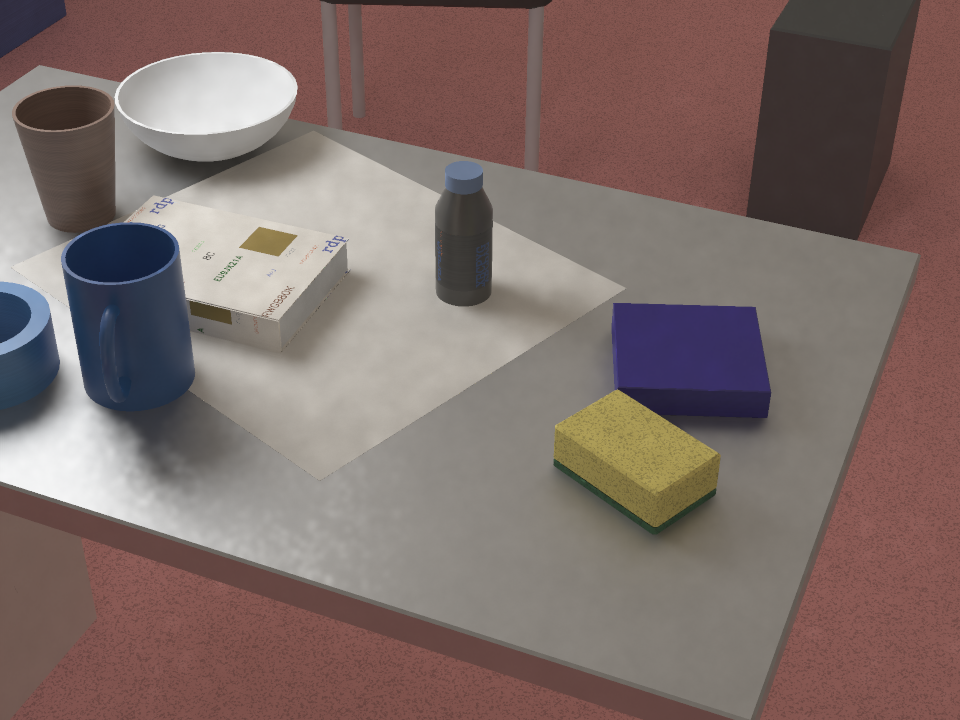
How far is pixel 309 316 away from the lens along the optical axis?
124.3 cm

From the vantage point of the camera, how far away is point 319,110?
3.388 m

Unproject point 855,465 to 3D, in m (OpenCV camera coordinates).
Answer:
(0.594, 0.167, 2.435)

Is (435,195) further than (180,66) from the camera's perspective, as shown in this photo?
No

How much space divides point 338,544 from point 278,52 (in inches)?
108.27

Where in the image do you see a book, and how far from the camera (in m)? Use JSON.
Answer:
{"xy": [248, 271], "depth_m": 1.240}

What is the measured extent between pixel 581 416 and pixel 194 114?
24.33 inches

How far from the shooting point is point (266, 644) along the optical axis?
83.49 inches

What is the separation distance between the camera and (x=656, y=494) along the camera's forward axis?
3.347 ft

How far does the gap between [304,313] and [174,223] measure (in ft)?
0.505

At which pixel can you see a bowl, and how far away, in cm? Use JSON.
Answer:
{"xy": [207, 104], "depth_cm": 151.5}

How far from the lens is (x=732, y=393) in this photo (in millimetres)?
1130

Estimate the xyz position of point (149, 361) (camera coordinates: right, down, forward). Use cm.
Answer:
(-24.1, 0.1, 112.2)

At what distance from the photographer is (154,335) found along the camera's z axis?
43.80 inches

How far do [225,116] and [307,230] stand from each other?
0.901ft

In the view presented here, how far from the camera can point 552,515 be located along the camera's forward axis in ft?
3.466

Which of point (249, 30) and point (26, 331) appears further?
point (249, 30)

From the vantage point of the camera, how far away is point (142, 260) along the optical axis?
45.68 inches
